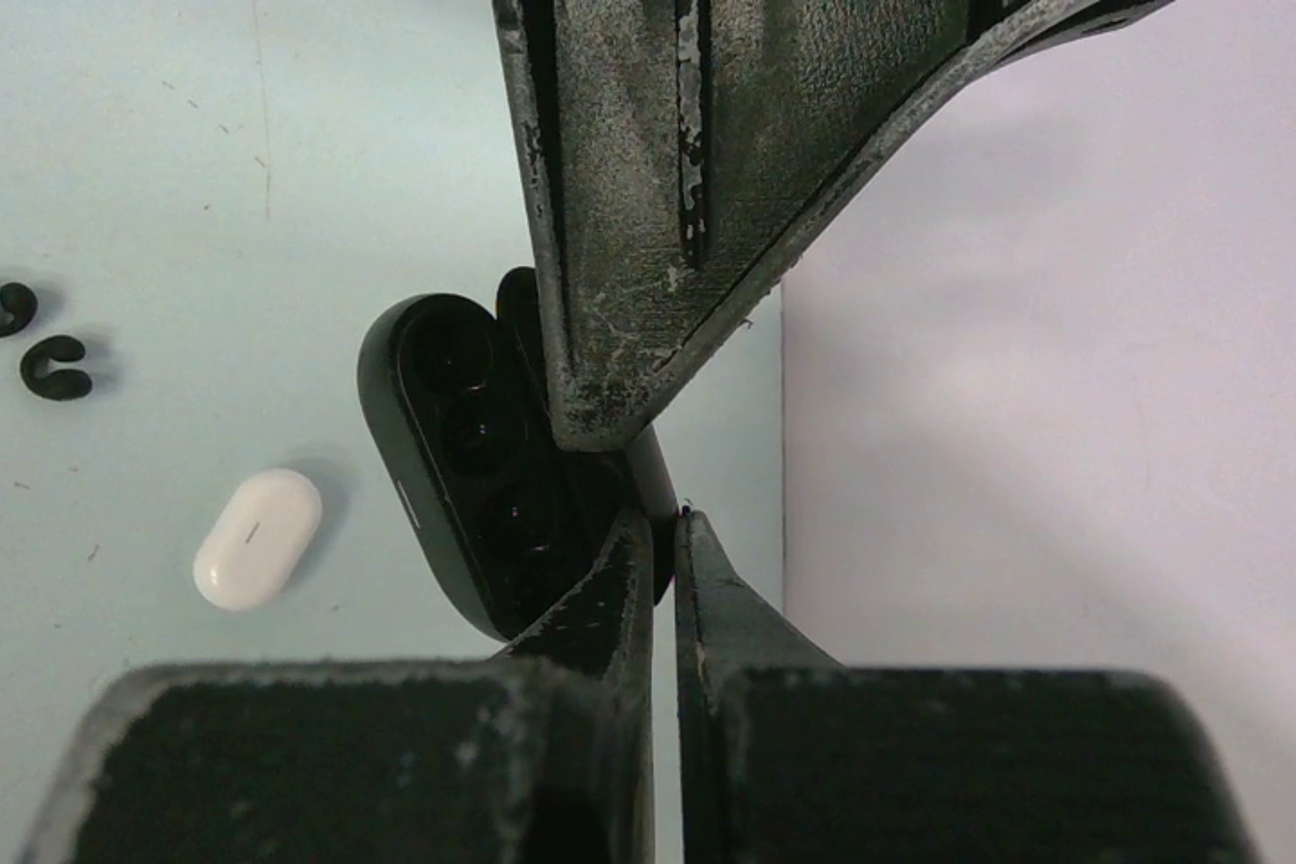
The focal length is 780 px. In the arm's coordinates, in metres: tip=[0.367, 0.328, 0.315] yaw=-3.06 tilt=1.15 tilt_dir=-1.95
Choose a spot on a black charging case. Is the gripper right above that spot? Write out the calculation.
Black charging case: pixel (449, 432)
Where the gripper would land: (233, 504)
Gap right in the image: about -0.040 m (as if seen from straight overhead; perspective puts the point's pixel right of the landing spot)
Gap up in the image: about 0.015 m
Image right, in the arm's axes = (cos(yaw), sin(yaw)) = (cos(-3.06), sin(-3.06)) = (-0.997, -0.082)
Image up, in the arm's axes = (-sin(yaw), cos(yaw)) = (0.082, -0.997)
Move = gap right * image right + gap up * image up = -0.040 * (-0.997, -0.082) + 0.015 * (0.082, -0.997) = (0.041, -0.012) m
Target = tip + move = (0.367, 0.328) + (0.041, -0.012) = (0.408, 0.316) m
Length of the move = sqrt(0.041^2 + (-0.012)^2) = 0.043 m
Lined up (within 0.02 m)? 0.043 >= 0.02, so no
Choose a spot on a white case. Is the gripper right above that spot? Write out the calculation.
White case: pixel (258, 537)
Where the gripper would land: (233, 504)
Gap right in the image: about 0.009 m
Gap up in the image: about -0.015 m
Image right, in the arm's axes = (cos(yaw), sin(yaw)) = (cos(-3.06), sin(-3.06)) = (-0.997, -0.082)
Image up, in the arm's axes = (-sin(yaw), cos(yaw)) = (0.082, -0.997)
Move = gap right * image right + gap up * image up = 0.009 * (-0.997, -0.082) + (-0.015) * (0.082, -0.997) = (-0.010, 0.014) m
Target = tip + move = (0.367, 0.328) + (-0.010, 0.014) = (0.357, 0.342) m
Length of the move = sqrt((-0.010)^2 + 0.014^2) = 0.017 m
Lined up (within 0.02 m)? 0.017 < 0.02, so yes
